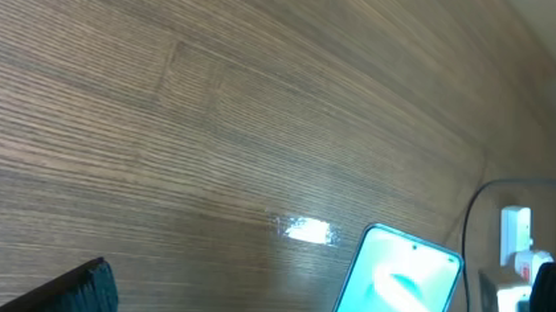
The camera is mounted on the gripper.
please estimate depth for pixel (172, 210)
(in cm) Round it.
Approximately 28 cm.
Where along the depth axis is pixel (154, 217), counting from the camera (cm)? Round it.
Somewhere near 28 cm.
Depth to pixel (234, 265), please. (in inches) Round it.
12 in or so.
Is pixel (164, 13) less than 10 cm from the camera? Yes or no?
No.
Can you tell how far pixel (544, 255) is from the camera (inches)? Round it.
About 22 in from the camera.
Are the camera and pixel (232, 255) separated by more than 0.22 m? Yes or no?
Yes.
